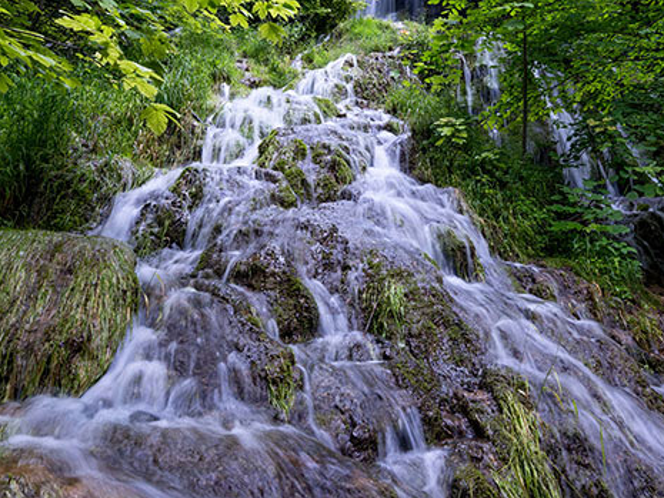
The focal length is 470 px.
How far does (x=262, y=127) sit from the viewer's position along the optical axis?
701 centimetres

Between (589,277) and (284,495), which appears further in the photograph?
(589,277)

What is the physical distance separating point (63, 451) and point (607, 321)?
13.3 ft

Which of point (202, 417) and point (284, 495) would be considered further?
point (202, 417)

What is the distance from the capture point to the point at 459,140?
6137mm

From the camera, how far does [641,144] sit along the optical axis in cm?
570

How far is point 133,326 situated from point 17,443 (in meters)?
1.05

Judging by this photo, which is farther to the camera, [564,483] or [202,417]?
[202,417]

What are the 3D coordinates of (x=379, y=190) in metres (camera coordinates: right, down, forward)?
(0.63, -0.74, 5.65)

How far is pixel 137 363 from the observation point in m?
3.37

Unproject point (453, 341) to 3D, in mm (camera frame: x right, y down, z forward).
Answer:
(949, 688, 3474)

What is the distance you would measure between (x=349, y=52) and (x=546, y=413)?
8535 mm

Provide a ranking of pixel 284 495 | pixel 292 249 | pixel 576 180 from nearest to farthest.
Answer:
1. pixel 284 495
2. pixel 292 249
3. pixel 576 180

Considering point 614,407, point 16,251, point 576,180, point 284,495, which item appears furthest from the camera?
point 576,180

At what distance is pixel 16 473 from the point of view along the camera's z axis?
2.20 m

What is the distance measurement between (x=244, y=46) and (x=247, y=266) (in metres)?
6.79

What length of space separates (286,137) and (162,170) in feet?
4.81

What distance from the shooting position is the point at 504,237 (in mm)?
5252

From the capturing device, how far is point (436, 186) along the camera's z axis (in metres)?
6.01

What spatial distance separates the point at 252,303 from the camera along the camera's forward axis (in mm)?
3846

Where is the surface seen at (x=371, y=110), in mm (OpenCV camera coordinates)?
(767, -2437, 7962)

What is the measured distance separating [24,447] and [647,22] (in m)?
6.37

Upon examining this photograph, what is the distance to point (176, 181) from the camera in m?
5.24
